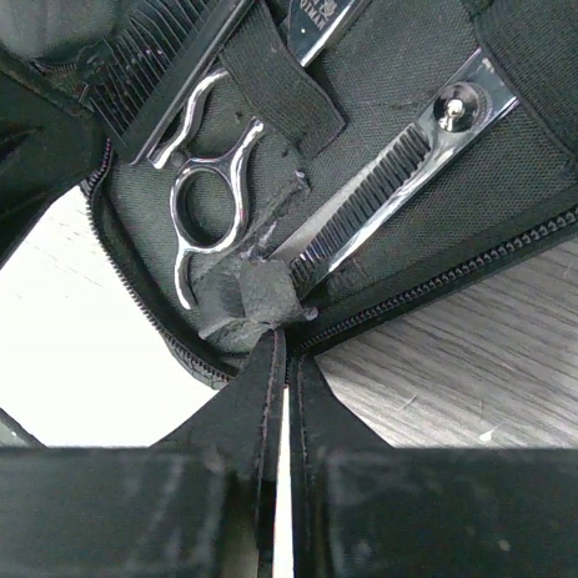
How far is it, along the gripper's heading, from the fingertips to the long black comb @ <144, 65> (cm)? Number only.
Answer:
5.3
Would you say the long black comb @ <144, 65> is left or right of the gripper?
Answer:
left
